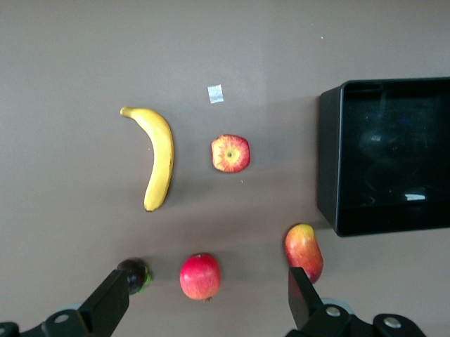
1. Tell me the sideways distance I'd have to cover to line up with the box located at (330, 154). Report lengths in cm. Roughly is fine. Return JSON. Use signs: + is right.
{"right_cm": 18}
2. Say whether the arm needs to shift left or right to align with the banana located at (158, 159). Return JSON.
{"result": "left"}
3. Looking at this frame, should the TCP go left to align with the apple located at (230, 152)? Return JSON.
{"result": false}
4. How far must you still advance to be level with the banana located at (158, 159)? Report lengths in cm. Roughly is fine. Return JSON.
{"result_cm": 31}
